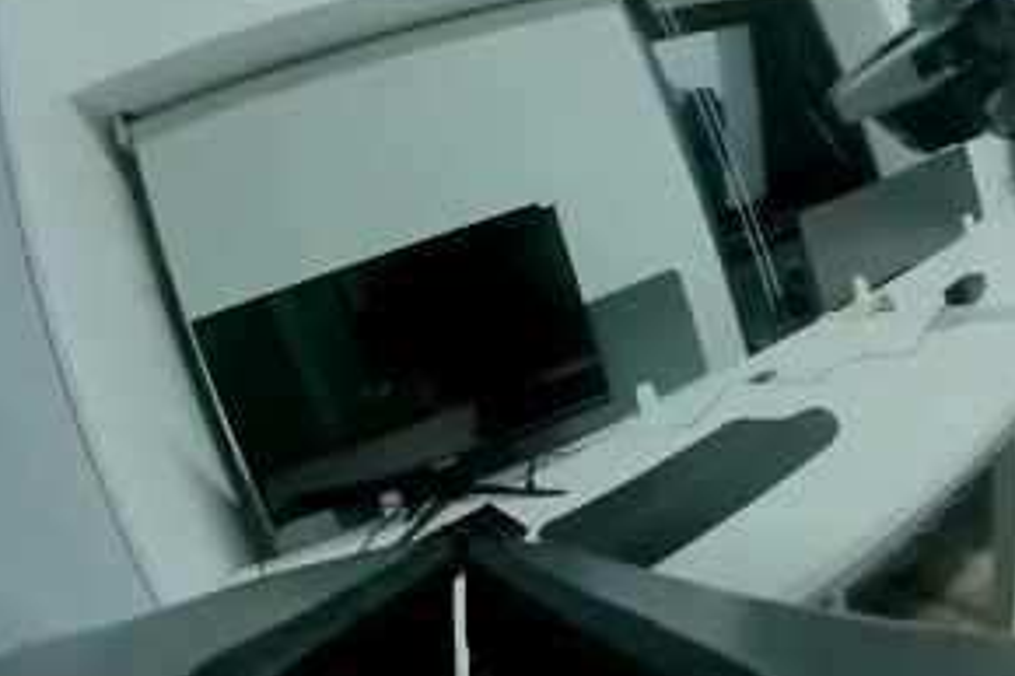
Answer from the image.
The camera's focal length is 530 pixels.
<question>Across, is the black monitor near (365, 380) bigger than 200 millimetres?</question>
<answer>Yes.</answer>
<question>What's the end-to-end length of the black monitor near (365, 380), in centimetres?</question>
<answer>My estimate is 61.4 centimetres.</answer>
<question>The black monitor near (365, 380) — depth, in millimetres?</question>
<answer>About 829 millimetres.</answer>
